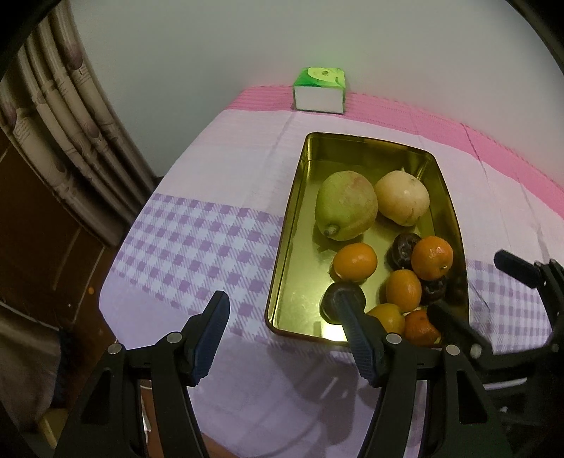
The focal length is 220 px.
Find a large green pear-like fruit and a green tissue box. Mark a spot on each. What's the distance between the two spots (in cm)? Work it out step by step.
Large green pear-like fruit: pixel (347, 202), depth ≈ 17.6 cm
Green tissue box: pixel (318, 86), depth ≈ 31.2 cm
Difference across the image ≈ 23.9 cm
Depth difference = 31.2 − 17.6 = 13.6 cm
Distance = √(difference across the image² + depth difference²) = √(23.9² + 13.6²) = 27.5 cm
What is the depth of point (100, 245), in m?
0.884
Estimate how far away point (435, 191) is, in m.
0.213
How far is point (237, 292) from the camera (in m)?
0.206
